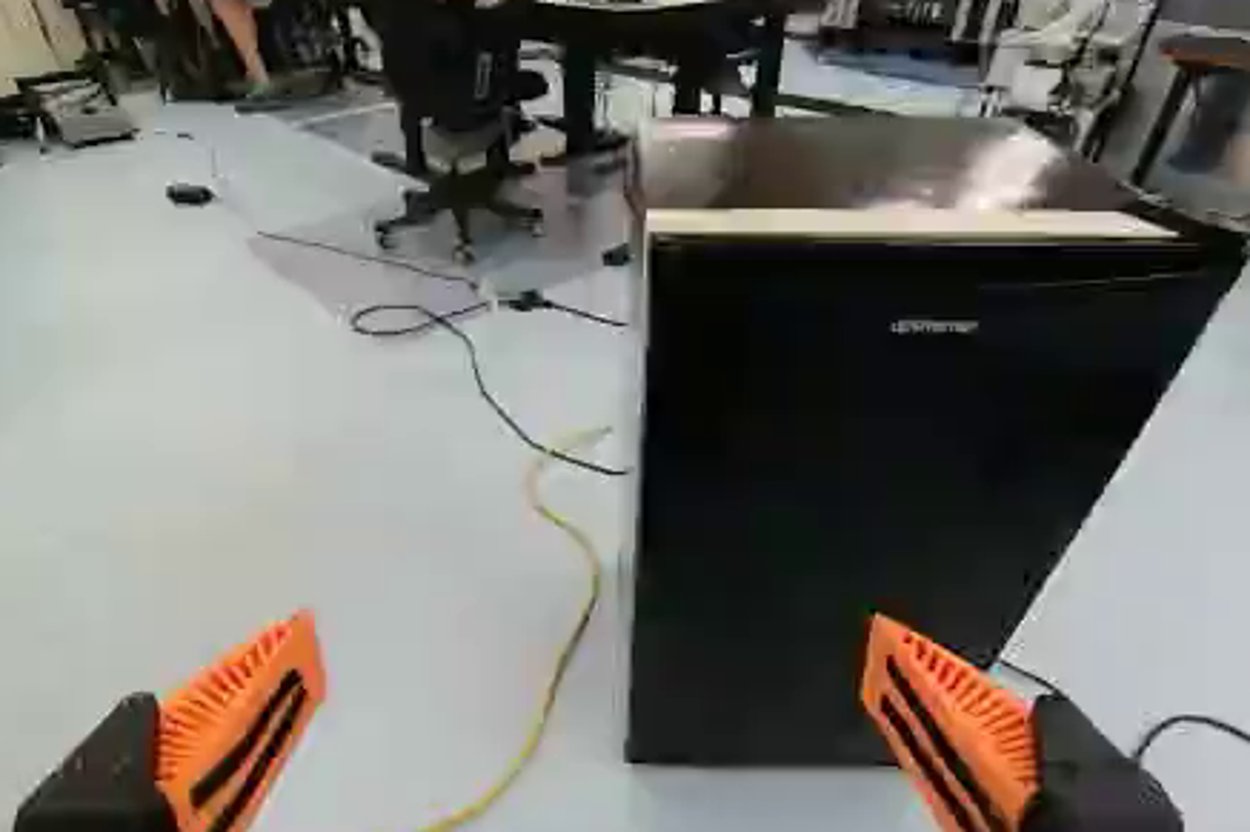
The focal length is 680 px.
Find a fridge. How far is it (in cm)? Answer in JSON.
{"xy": [893, 504], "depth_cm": 67.7}
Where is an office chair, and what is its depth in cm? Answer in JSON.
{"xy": [436, 47], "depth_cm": 194.4}
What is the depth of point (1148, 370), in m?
0.577
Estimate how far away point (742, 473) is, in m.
0.656
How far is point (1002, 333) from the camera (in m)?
0.555
